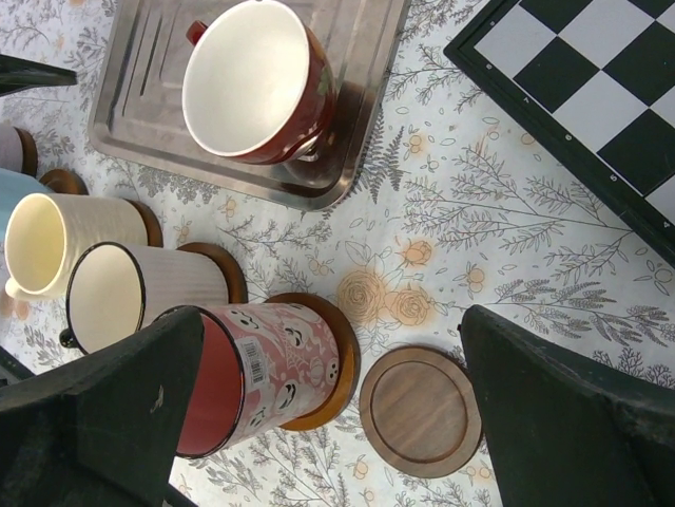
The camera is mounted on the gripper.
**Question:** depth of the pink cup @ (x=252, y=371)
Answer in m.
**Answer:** 0.248 metres

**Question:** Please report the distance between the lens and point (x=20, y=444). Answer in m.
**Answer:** 0.062 metres

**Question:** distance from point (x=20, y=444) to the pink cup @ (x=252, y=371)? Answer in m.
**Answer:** 0.189 metres

